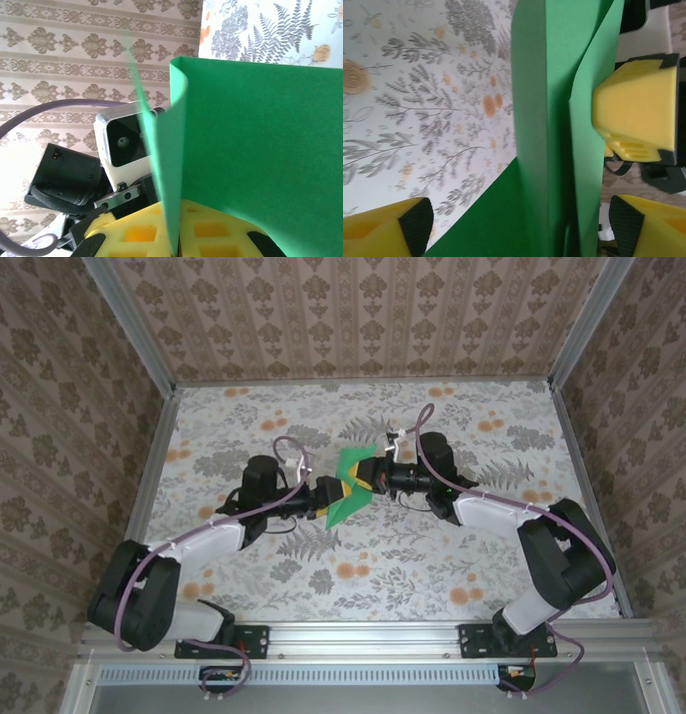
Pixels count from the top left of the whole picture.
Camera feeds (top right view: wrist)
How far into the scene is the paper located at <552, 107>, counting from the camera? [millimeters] Roughly 77 millimeters from the viewpoint.
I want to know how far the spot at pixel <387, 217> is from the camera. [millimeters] Somewhere near 71 millimeters.
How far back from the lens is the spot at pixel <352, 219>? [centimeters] I'd say 7.1 centimeters.
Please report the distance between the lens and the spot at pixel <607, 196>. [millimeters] 706 millimeters or so.
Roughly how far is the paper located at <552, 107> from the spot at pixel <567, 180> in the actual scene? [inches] About 1.2 inches apart.
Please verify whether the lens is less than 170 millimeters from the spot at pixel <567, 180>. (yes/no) yes
